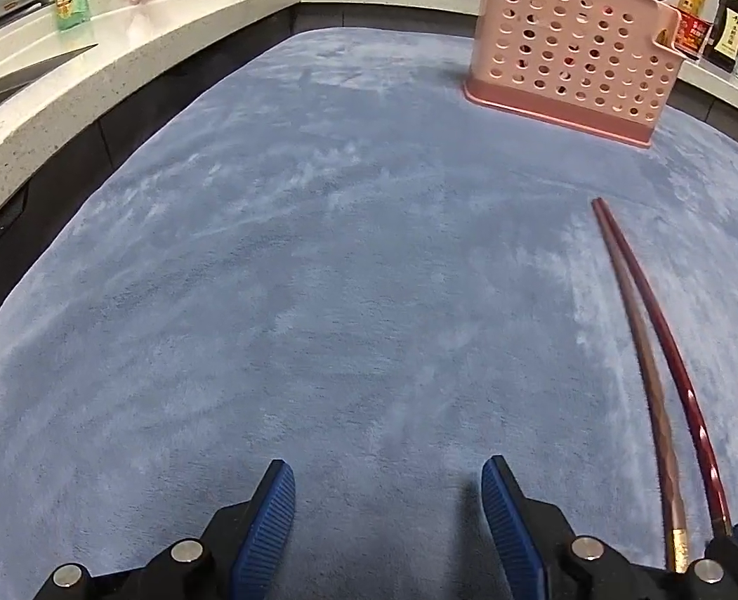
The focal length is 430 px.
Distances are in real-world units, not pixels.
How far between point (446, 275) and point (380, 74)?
0.273 m

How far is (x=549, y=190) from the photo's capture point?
0.249 metres

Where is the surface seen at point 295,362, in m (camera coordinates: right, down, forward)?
(-0.028, 0.023, 0.158)

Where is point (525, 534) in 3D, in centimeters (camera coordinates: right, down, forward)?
(3.3, 4.8, 7.6)

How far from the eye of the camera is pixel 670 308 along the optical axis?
190 mm

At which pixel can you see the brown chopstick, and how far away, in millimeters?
(644,346), 171 millimeters

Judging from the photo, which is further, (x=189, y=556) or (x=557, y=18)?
(x=557, y=18)

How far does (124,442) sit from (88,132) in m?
0.290

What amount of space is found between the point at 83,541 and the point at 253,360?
3.74 inches

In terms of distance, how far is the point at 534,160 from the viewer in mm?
275

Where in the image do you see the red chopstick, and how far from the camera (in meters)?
(682, 377), 0.158 meters

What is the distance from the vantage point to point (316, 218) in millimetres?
214

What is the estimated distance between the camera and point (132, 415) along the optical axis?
0.461ft

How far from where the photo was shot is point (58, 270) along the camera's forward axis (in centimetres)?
19.2

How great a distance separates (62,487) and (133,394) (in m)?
0.048

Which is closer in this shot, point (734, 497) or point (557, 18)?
point (734, 497)

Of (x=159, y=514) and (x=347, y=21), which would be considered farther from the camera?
(x=347, y=21)

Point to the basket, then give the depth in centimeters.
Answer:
(574,59), 28.8 centimeters

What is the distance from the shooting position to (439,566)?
0.112m

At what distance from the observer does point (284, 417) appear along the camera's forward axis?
0.143 m
